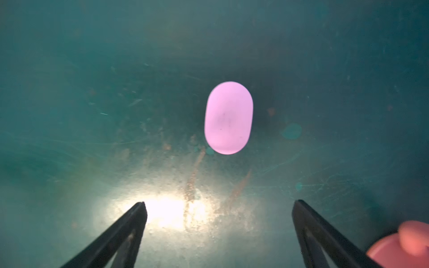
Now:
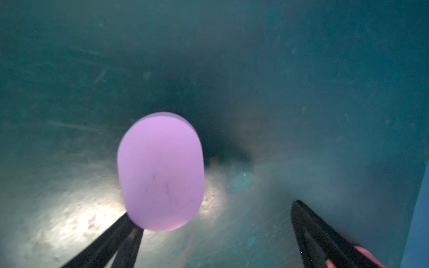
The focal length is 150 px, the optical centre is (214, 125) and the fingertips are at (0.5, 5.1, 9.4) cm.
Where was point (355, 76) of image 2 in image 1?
[402, 52]
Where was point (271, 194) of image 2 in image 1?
[317, 148]
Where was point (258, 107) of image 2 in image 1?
[306, 76]
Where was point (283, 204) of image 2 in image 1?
[329, 160]
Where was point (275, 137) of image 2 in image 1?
[321, 100]
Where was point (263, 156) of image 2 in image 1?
[310, 114]
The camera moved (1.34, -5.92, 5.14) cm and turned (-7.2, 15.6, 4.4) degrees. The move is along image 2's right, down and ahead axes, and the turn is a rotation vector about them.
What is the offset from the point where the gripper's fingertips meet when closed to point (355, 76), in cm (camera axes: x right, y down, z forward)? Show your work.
Same point in image 1: (402, 52)
Lens distortion: small
Without the rotation = (402, 52) rotated by (7.2, -15.6, -4.4) degrees = (325, 38)
Parallax in y = 38 - 76 = -38 px
Pixels from centre = 38 - 125 = -87 px
Depth = (focal length * move down - pixels from centre * move ahead) / parallax = (150 * (-5.92) - (-87) * 5.14) / (-38) = (-888 - (-447.18)) / (-38) = -440.82 / (-38) = 11.6 cm
Right of the camera: about 10.9 cm
Down from the camera: about -3.5 cm
Offset = (right, down, depth) - fingertips = (10.9, -3.5, 11.6) - (0.5, 5.1, 9.4) = (10.4, -8.6, 2.2) cm
Between the fingers? no
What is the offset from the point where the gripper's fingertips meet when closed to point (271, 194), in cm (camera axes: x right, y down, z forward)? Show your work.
Same point in image 1: (317, 148)
Lens distortion: small
Without the rotation = (317, 148) rotated by (7.2, -15.6, -4.4) degrees = (265, 122)
Parallax in y = 122 - 194 = -72 px
Pixels from centre = 122 - 125 = -3 px
Depth = (focal length * move down - pixels from centre * move ahead) / parallax = (150 * (-5.92) - (-3) * 5.14) / (-72) = (-888 - (-15.42)) / (-72) = -872.58 / (-72) = 12.1 cm
Right of the camera: about 4.6 cm
Down from the camera: about 5.2 cm
Offset = (right, down, depth) - fingertips = (4.6, 5.2, 12.1) - (0.5, 5.1, 9.4) = (4.1, 0.1, 2.7) cm
Between the fingers? no
